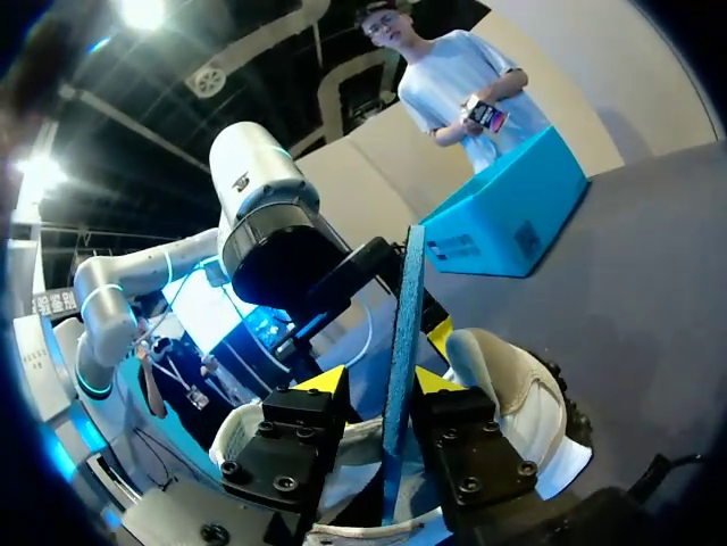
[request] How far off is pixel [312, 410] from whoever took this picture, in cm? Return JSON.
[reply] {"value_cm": 7.2}
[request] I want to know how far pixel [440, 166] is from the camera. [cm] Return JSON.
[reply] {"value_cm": 196.3}
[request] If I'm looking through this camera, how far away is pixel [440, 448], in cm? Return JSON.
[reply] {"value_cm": 6.0}
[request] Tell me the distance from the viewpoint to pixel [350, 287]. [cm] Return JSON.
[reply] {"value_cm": 17.3}
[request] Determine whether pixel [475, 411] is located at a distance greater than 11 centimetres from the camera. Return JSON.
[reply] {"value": false}
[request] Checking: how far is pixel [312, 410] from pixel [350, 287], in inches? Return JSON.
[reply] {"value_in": 4.3}
